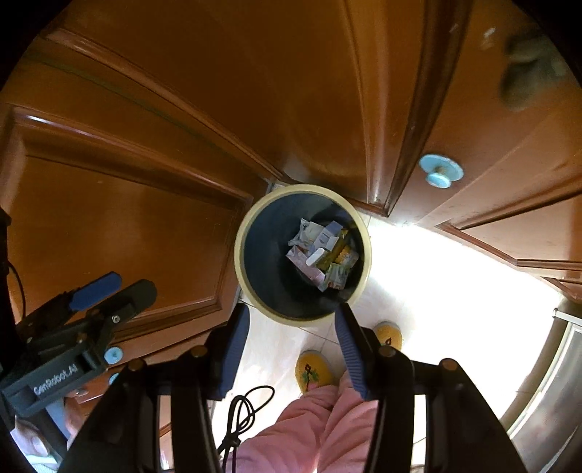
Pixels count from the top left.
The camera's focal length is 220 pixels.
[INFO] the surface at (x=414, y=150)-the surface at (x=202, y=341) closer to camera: the surface at (x=414, y=150)
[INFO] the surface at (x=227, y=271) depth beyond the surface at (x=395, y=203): 24 cm
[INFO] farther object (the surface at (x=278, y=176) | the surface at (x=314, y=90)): the surface at (x=278, y=176)
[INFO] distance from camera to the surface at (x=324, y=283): 54 cm
